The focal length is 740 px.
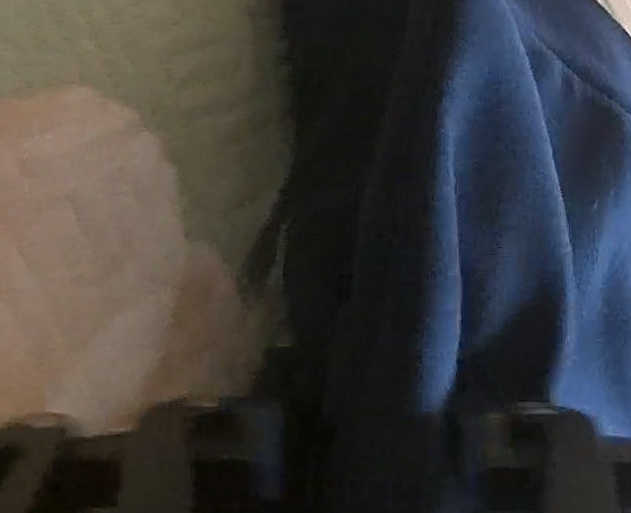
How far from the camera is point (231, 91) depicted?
0.17m

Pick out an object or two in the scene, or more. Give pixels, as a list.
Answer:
- navy blue garment (533,129)

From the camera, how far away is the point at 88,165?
135mm

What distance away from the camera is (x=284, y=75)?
0.19 metres

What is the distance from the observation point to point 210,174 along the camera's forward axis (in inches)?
6.27

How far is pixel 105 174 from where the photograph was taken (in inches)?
5.43

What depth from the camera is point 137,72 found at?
14.9 centimetres

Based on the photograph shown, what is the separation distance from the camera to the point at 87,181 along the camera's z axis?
0.439 feet

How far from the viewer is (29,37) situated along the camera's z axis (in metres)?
0.13
